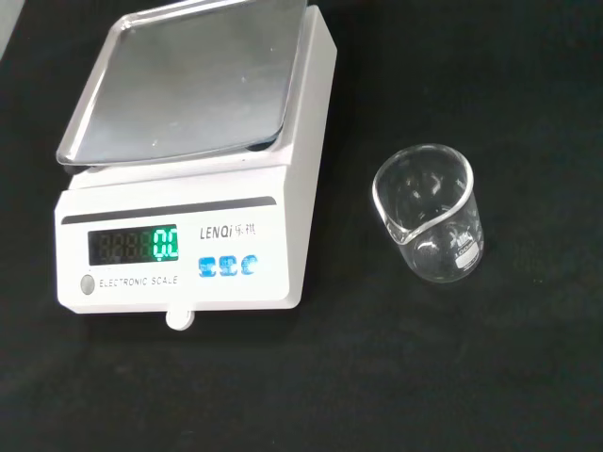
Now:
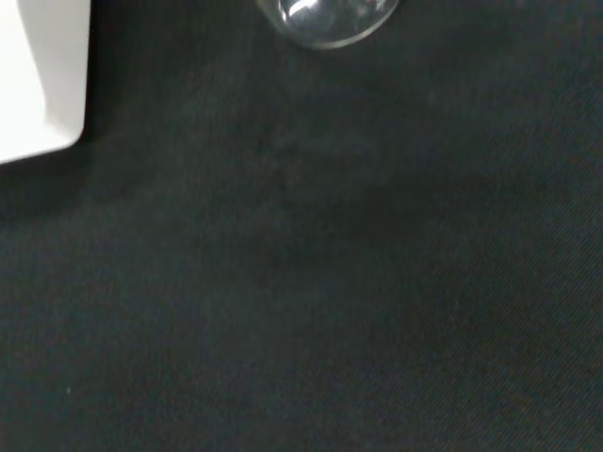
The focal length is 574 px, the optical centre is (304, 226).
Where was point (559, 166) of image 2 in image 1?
[548, 373]
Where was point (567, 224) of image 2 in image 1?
[547, 404]
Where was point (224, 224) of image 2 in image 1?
[369, 366]
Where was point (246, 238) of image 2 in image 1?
[380, 376]
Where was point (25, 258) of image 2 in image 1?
[258, 362]
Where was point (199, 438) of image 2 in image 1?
out of view
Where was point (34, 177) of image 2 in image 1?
[267, 318]
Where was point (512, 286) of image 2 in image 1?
[515, 430]
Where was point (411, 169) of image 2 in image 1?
[472, 358]
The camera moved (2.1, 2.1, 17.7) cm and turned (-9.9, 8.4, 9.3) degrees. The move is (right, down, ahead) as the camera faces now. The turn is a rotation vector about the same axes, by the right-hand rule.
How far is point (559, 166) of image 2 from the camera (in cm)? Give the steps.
Match in image 1: (548, 373)
Lens distortion: small
Corrected for the turn = (548, 373) rotated by (9.9, -8.4, -9.3) degrees = (461, 235)
Shift in x = 461 − 559 = -98 px
Pixels from centre = 461 − 304 = 157 px
Depth = (focal length × move right − pixels from centre × move ahead) / shift = (574 × 2.1 − 157 × 17.7) / (-98) = (1205.4 − 2778.9) / (-98) = -1573.5 / (-98) = 16.1 cm
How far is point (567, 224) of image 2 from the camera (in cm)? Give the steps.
Match in image 1: (547, 404)
Lens distortion: small
Corrected for the turn = (547, 404) rotated by (9.9, -8.4, -9.3) degrees = (463, 263)
Shift in x = 463 − 567 = -104 px
Pixels from centre = 463 − 304 = 159 px
Depth = (focal length × move right − pixels from centre × move ahead) / shift = (574 × 2.1 − 159 × 17.7) / (-104) = (1205.4 − 2814.3) / (-104) = -1608.9 / (-104) = 15.5 cm
